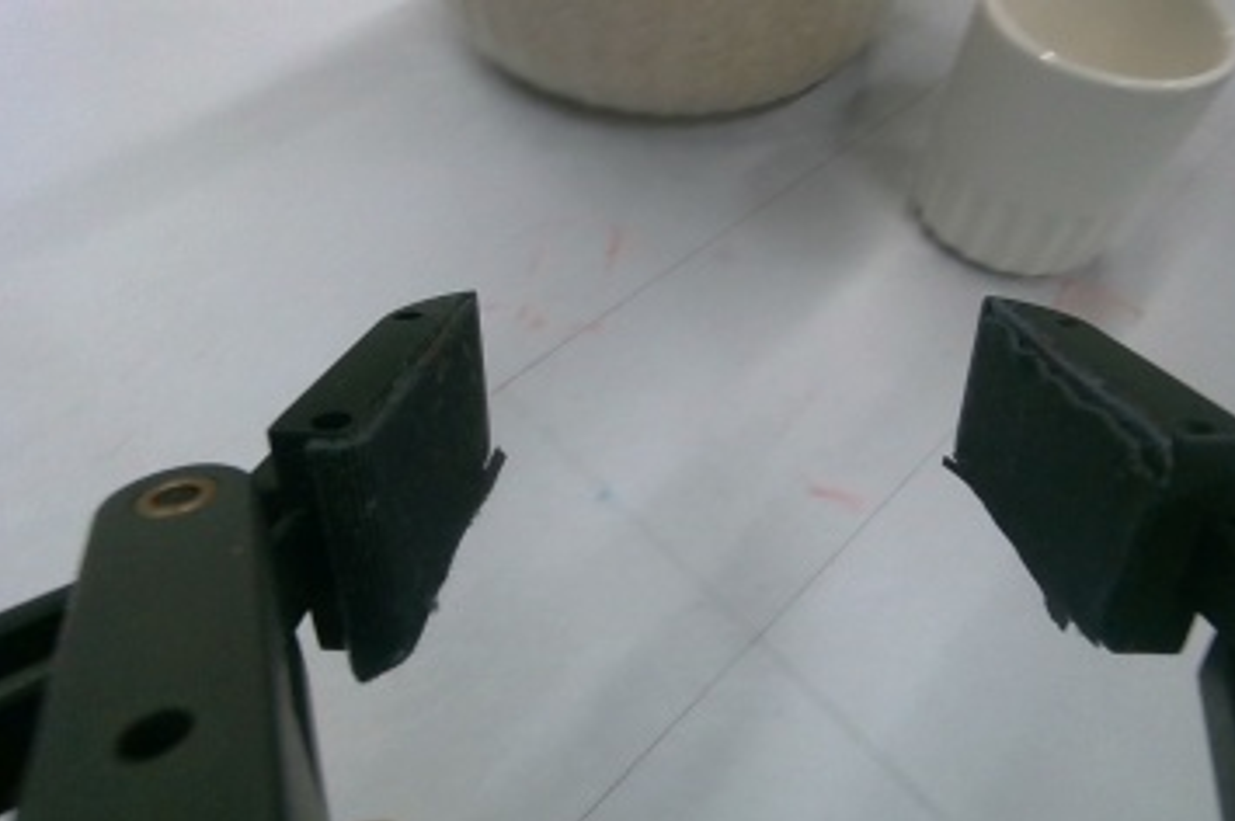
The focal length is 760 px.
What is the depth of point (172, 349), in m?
0.199
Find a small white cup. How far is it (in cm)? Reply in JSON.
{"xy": [1087, 78], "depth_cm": 17.2}
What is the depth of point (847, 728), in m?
0.155
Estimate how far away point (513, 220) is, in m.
0.232
